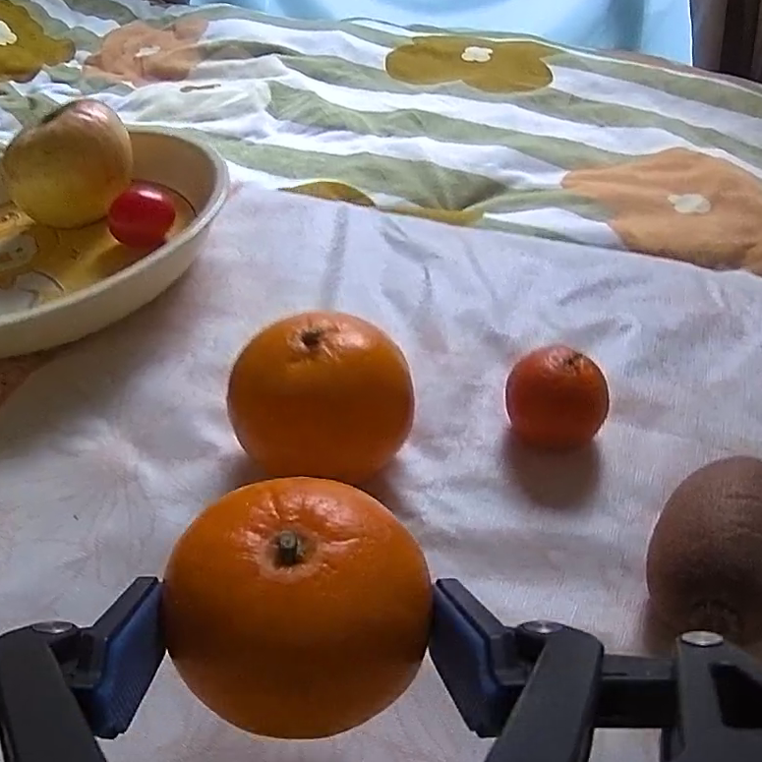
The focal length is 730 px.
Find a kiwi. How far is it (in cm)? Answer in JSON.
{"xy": [727, 549], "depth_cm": 17.3}
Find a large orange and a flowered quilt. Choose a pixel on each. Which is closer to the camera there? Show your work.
Large orange: at (295, 588), depth ≈ 11.9 cm
Flowered quilt: at (525, 136), depth ≈ 83.2 cm
Compare the depths: 11.9 < 83.2
Answer: large orange
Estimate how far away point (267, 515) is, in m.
0.129
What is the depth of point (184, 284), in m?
0.335
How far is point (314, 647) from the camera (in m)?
0.115
